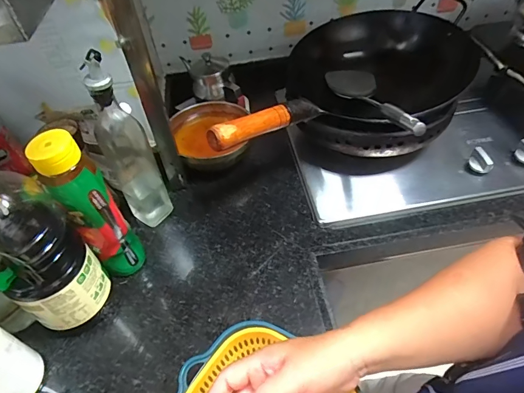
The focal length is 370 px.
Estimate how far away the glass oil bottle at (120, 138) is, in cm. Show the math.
Edge pixels: (85, 55), (163, 221)
Actual size ≈ 27.7 cm
Size in pixels = √((163 − 85)² + (221 − 55)²) = 183 px
Distance = focal length × actual size / size in pixels = 370 × 27.7 / 183 = 56.0 cm
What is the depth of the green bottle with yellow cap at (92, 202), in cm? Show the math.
Edge pixels: (36, 134), (138, 270)
Actual size ≈ 23.4 cm
Size in pixels = √((138 − 36)² + (270 − 134)²) = 170 px
Distance = focal length × actual size / size in pixels = 370 × 23.4 / 170 = 50.9 cm
